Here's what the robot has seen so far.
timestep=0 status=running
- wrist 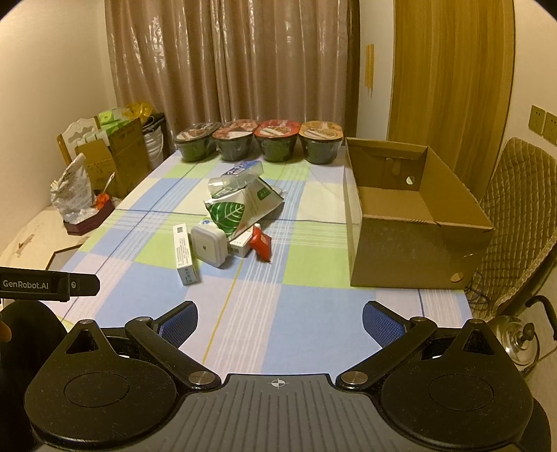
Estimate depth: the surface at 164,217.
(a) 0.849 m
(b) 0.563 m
b
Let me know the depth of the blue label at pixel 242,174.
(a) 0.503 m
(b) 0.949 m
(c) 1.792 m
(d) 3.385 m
a
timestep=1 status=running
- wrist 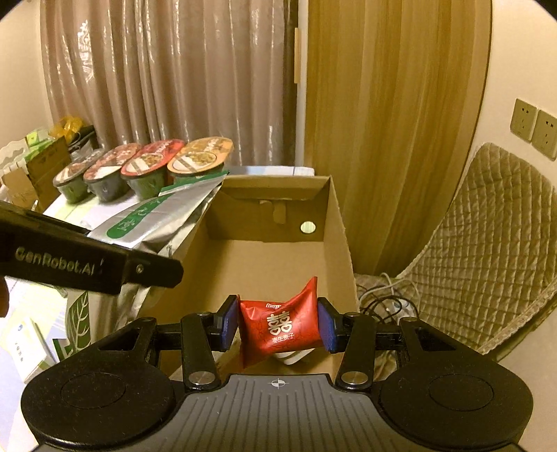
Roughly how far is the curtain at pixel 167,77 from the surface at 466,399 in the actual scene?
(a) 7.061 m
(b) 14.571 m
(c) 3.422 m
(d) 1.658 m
d
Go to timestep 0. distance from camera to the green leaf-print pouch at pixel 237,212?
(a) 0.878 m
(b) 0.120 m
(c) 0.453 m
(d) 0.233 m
c
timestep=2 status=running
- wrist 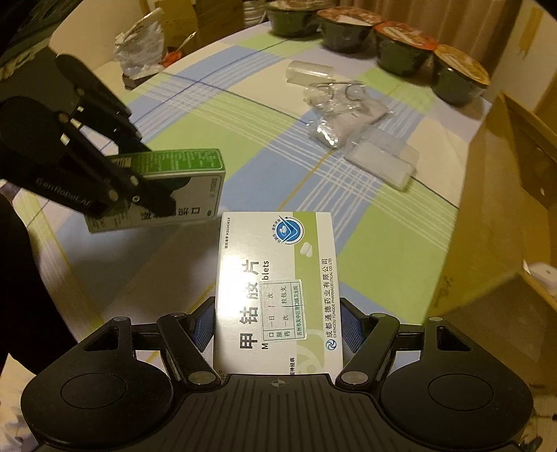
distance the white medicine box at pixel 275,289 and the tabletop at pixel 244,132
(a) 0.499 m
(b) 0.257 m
b
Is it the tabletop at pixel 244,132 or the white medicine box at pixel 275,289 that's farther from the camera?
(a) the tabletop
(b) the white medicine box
a
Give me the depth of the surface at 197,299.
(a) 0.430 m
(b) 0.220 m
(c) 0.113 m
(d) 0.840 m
b
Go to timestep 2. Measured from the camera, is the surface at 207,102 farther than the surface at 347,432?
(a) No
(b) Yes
b
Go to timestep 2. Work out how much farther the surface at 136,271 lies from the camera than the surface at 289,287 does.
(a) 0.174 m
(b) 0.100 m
b
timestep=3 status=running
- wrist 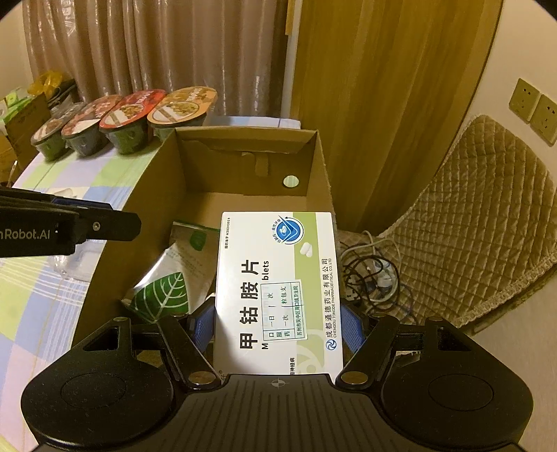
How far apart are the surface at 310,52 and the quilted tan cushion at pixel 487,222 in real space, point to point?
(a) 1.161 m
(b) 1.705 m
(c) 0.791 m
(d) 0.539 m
d
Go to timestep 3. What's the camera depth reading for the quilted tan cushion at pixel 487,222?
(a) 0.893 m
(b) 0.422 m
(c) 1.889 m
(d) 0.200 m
b
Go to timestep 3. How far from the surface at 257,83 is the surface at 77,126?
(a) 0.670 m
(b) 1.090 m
b
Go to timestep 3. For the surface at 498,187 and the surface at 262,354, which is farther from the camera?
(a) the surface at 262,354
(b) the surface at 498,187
b
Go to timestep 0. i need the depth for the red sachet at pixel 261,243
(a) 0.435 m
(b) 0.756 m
a
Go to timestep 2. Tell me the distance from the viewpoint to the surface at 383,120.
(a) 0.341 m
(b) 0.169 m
a
